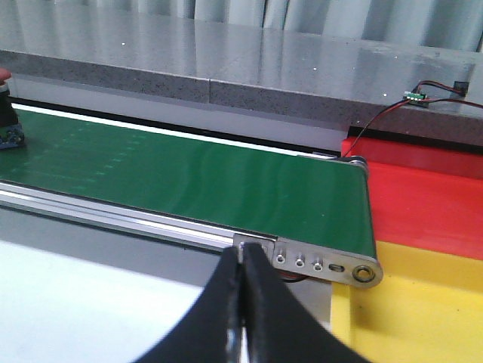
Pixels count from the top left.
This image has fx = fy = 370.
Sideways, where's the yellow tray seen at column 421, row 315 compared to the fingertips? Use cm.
The left/right displacement of the yellow tray seen at column 421, row 315 relative to the tool tip is 15.2 cm right.

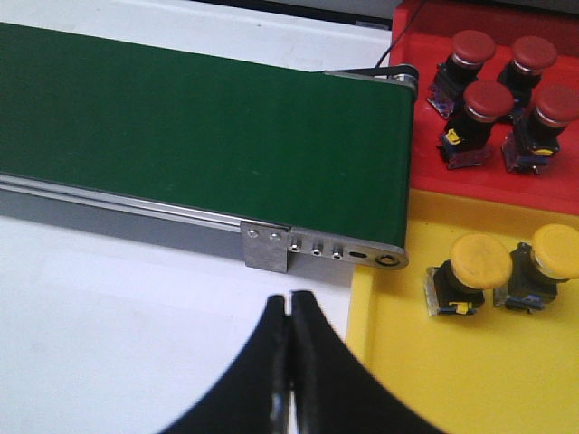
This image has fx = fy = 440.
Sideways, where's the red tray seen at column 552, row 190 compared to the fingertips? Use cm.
The left/right displacement of the red tray seen at column 552, row 190 relative to the tool tip is 23.1 cm right.

